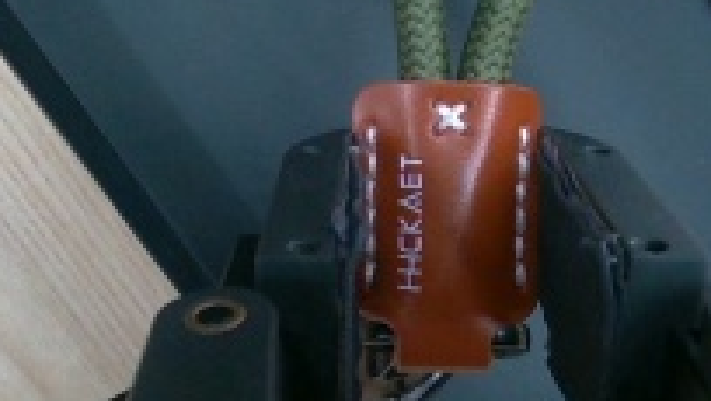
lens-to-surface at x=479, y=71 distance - 96 millimetres
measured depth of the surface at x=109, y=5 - 185 millimetres
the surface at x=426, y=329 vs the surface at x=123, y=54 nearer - The surface at x=426, y=329
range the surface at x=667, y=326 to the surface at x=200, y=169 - 134 millimetres
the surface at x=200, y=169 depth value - 188 millimetres
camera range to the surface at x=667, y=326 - 75 millimetres
